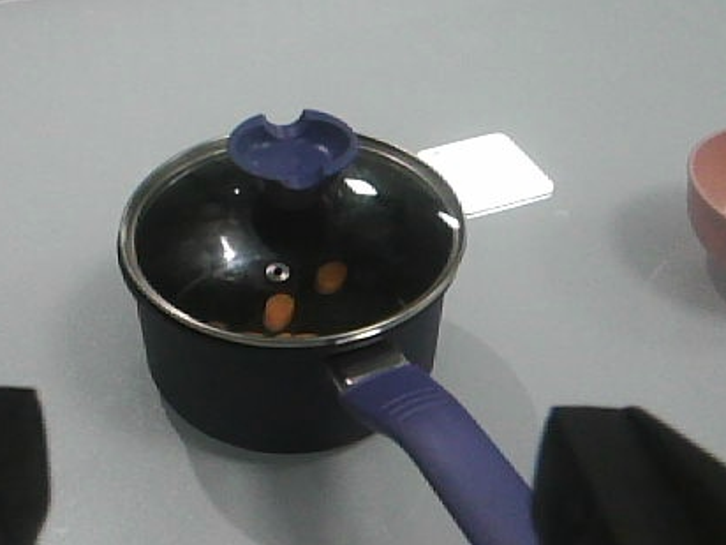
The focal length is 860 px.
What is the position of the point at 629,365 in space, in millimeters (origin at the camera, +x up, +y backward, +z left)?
(-51, -491, -145)

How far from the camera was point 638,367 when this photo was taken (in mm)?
490

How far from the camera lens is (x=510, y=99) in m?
0.700

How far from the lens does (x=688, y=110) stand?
0.695m

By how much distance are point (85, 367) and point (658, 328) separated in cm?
32.5

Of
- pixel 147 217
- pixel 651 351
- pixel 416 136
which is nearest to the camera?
pixel 147 217

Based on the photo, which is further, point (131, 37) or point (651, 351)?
point (131, 37)

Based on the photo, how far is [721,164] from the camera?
55.9 centimetres

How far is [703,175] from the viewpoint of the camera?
1.817 ft

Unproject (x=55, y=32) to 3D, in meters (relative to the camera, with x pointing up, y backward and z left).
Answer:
(0.218, -0.764, 0.279)

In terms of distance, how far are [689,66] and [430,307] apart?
1.518 feet

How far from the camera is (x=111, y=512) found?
40.7 centimetres

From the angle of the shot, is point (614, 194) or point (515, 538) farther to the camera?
point (614, 194)

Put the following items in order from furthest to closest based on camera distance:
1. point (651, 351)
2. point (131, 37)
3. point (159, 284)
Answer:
point (131, 37) > point (651, 351) > point (159, 284)

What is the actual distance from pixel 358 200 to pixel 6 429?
344mm

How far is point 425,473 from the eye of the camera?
318 millimetres

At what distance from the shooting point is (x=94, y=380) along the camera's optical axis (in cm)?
46.5

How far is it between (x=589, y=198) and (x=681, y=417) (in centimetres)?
18.6

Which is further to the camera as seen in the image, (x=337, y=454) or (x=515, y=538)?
(x=337, y=454)

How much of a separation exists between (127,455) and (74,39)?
465 millimetres

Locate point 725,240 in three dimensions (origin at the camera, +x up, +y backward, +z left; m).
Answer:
(0.018, -0.497, -0.198)

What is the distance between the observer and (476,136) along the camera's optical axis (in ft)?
2.161

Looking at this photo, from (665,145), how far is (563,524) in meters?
0.600
